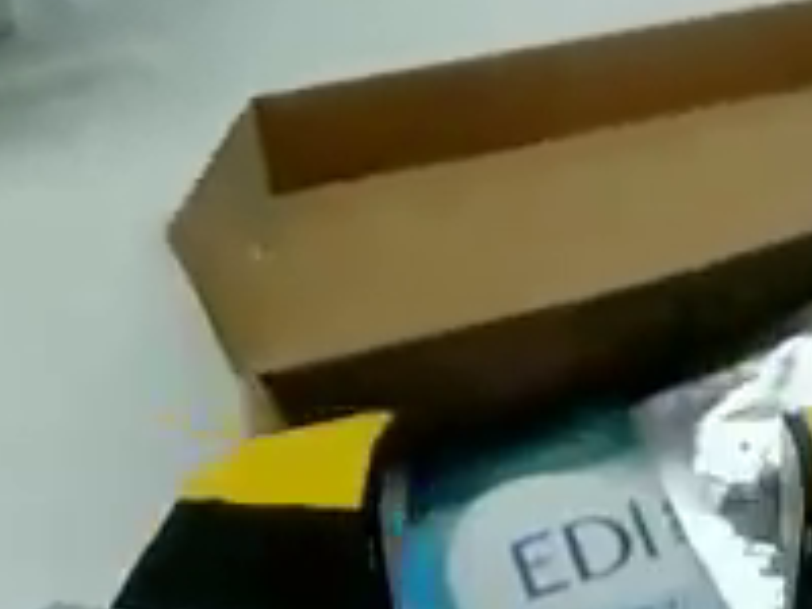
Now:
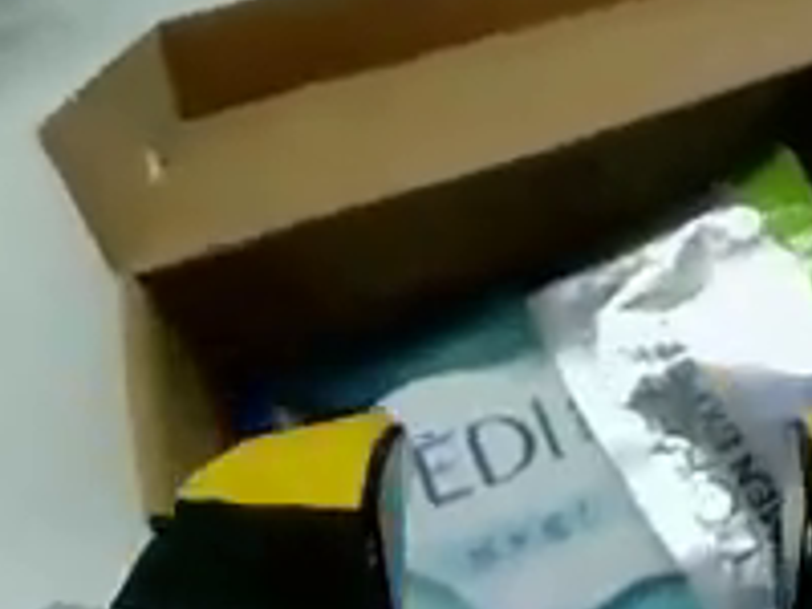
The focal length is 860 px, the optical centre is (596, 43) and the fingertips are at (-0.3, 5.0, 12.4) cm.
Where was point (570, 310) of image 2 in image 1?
[669, 420]
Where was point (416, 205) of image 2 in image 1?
[540, 318]
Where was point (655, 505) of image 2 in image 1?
[739, 602]
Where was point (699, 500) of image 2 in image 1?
[776, 595]
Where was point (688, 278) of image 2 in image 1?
[781, 394]
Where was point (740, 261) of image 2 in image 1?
out of view
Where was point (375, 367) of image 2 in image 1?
[478, 462]
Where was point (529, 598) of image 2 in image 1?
out of view
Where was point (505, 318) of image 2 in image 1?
[607, 424]
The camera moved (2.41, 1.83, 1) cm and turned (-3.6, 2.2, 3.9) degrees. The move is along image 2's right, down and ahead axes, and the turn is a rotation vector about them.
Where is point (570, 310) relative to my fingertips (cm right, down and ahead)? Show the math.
Match in image 1: (669, 420)
Lens distortion: too large to triangulate
Depth by eye ≈ 21.3 cm
Right of the camera ≈ -0.7 cm
Down from the camera ≈ 6.9 cm
From the fingertips = (right, down, depth) - fingertips = (-0.7, 6.9, 21.3) - (-0.3, 5.0, 12.4) = (-0.4, 1.9, 8.9) cm
Between the fingers? no
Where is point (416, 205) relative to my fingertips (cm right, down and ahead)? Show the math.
Match in image 1: (540, 318)
Lens distortion: small
With the camera's turn undone = (540, 318) rotated by (3.6, -2.2, -3.9) degrees = (525, 264)
Parallax in x = 525 - 416 = 109 px
Pixels from centre = 525 - 596 = -71 px
Depth = (focal length × move right - pixels from centre × move ahead) / parallax = (860 × 2.41 - (-71) × 1) / 109 = (2072.6 - (-71)) / 109 = 2143.6 / 109 = 19.7 cm
Right of the camera = (x - centre x) × depth / focal length = (416 - 596) × 19.7 / 860 = -4.1 cm
Down from the camera = (y - centre y) × depth / focal length = (205 - 43) × 19.7 / 860 = 3.7 cm
From the fingertips = (right, down, depth) - fingertips = (-4.1, 3.7, 19.7) - (-0.3, 5.0, 12.4) = (-3.8, -1.3, 7.3) cm
Between the fingers? no
